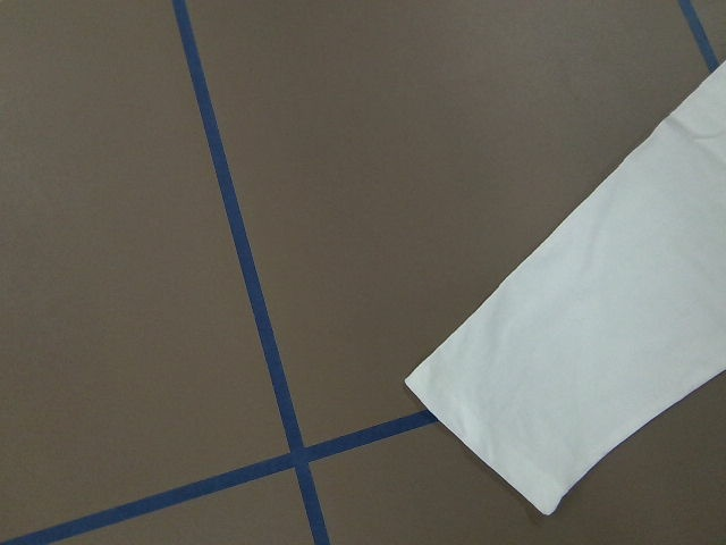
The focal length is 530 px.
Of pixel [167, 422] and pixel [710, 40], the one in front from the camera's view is pixel [167, 422].
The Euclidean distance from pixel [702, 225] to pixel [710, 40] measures 0.158m.
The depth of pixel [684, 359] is 0.380m.
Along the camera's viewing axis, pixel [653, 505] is 0.363m out.
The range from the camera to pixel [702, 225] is 0.398m.
